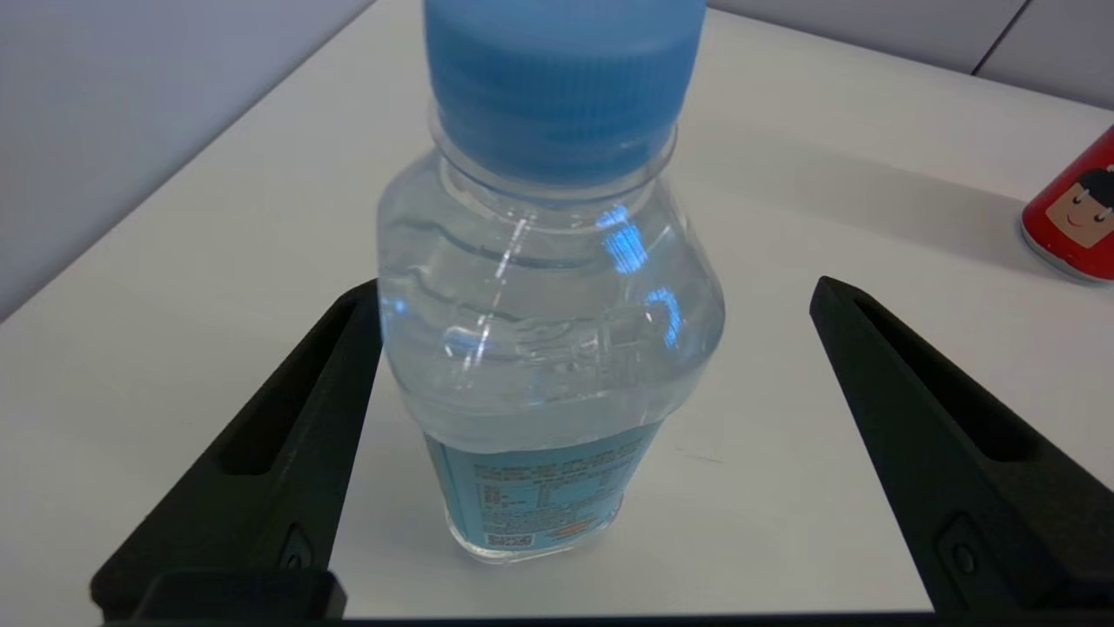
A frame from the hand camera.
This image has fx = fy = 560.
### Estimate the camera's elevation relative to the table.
20.0 cm

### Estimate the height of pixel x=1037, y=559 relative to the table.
13.6 cm

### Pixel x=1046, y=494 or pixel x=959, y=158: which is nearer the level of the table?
pixel x=959, y=158

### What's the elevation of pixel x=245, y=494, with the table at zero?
12.7 cm

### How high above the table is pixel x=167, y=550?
13.0 cm

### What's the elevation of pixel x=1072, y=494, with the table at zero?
13.6 cm

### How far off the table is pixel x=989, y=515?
13.2 cm

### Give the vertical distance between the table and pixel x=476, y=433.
11.2 cm

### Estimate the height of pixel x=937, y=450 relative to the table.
12.6 cm

